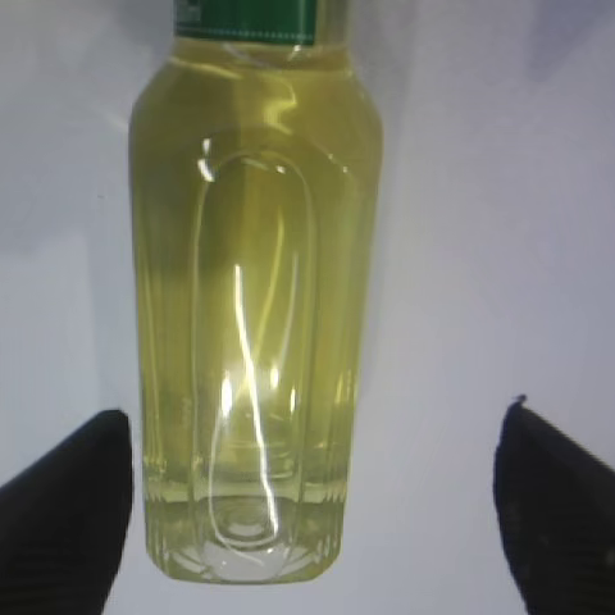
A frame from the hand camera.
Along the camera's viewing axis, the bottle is 13.8 cm out.
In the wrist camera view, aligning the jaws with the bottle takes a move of 1.3 cm left and 5.2 cm up.
